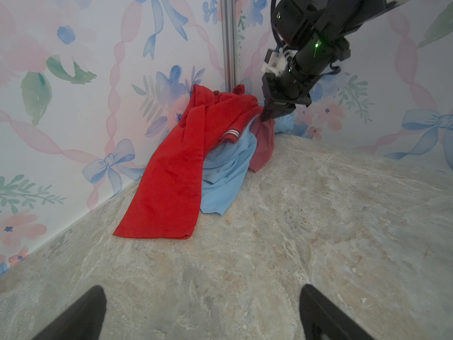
the red garment located at (162, 214) camera depth	44.1 centimeters.
the cloth located at (225, 164) depth along approach from the fingertips	40.9 centimeters.
the red garment located at (162, 214) left or right of hand	Left.
the cloth located at (225, 164) left/right of gripper	Right.
